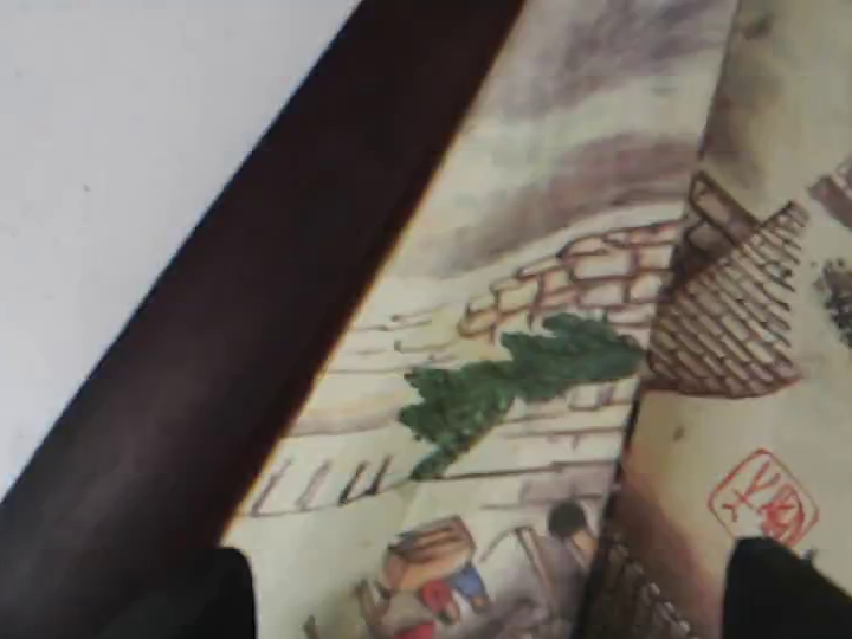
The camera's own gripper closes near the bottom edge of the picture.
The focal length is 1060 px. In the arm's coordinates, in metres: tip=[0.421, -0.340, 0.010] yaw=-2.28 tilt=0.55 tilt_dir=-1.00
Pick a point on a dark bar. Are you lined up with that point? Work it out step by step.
Dark bar: pixel (123, 498)
Spot straight below the gripper: (479, 617)
Gap right in the picture ~ -0.046 m
Gap up in the picture ~ 0.016 m
Picture right, in the arm's axes = (cos(yaw), sin(yaw)) = (cos(-2.28), sin(-2.28)) = (-0.651, -0.759)
Picture up, in the arm's axes = (-sin(yaw), cos(yaw)) = (0.759, -0.651)
Move = gap right * picture right + gap up * picture up = -0.046 * (-0.651, -0.759) + 0.016 * (0.759, -0.651) = (0.042, 0.024) m
Goal = tip + move = (0.421, -0.340) + (0.042, 0.024) = (0.463, -0.316) m
Distance to move = sqrt(0.042**2 + 0.024**2) = 0.048 m
Lined up (within 0.02 m)? 0.048 >= 0.02, so no
